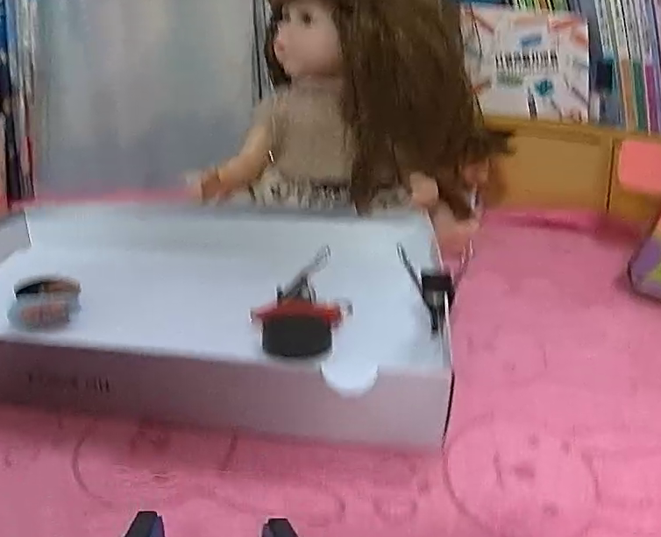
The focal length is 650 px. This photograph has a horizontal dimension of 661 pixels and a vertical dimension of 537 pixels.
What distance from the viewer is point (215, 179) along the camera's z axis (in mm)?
496

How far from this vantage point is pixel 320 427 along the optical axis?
0.785ft

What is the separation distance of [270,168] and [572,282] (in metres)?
0.249

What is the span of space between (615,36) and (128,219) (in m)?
0.457

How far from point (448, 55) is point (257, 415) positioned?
0.318 metres

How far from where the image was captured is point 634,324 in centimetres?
36.7

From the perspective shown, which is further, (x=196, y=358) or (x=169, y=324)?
(x=169, y=324)

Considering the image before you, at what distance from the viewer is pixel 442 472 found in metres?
0.230

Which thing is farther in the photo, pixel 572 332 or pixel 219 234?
pixel 219 234

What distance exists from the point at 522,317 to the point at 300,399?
0.182 meters

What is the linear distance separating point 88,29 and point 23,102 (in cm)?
9.9

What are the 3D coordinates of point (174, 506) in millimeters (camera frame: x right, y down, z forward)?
(-52, 80, 205)

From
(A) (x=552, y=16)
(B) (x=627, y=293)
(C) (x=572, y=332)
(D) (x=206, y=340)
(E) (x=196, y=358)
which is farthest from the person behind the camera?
(A) (x=552, y=16)

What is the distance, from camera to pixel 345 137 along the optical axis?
0.492 m

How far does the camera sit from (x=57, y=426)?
0.242m

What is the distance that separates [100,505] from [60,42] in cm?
54.2

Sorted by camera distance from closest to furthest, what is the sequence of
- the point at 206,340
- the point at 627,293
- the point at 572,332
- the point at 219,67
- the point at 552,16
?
the point at 206,340, the point at 572,332, the point at 627,293, the point at 552,16, the point at 219,67

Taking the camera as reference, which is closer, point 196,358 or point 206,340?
point 196,358

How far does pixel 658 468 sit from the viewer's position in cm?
23.3

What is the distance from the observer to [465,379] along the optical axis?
0.974 ft

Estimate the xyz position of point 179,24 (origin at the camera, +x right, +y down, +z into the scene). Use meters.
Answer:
(-0.135, -0.237, 0.584)

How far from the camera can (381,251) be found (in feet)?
1.456

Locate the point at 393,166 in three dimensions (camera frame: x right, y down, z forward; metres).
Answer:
(0.047, -0.075, 0.479)
